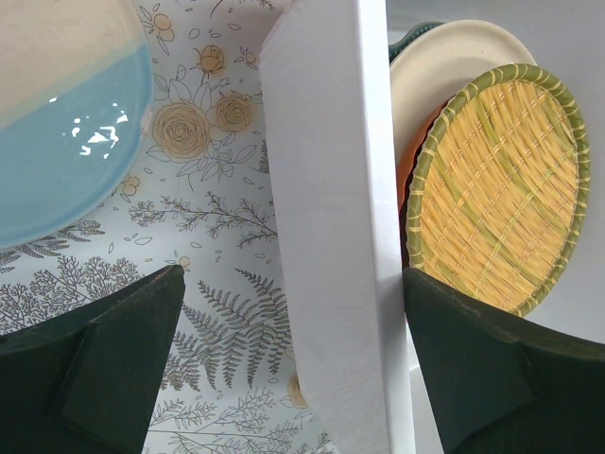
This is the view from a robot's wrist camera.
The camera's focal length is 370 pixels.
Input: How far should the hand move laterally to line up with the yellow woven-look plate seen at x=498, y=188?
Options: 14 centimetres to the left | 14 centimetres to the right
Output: 14 centimetres to the right
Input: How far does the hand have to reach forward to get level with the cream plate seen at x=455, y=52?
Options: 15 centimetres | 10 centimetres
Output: 15 centimetres
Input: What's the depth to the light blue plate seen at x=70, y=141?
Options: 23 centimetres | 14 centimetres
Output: 23 centimetres
